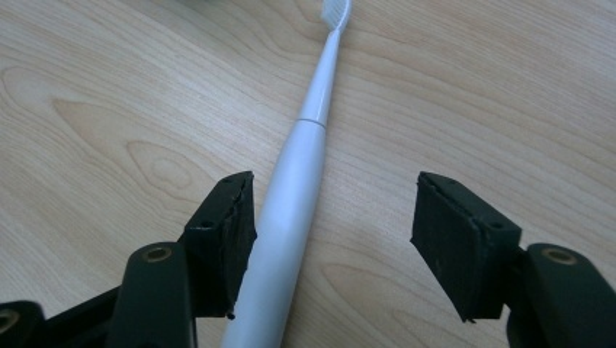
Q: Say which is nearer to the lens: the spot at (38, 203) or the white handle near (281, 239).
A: the white handle near (281, 239)
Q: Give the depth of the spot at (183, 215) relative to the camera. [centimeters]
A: 16.5 cm
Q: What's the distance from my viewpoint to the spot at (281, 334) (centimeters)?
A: 14.1 cm
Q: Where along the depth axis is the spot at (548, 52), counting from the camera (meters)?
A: 0.175 m
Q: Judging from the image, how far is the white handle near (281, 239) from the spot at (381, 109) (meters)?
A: 0.089 m
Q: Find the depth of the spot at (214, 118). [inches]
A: 7.0 in
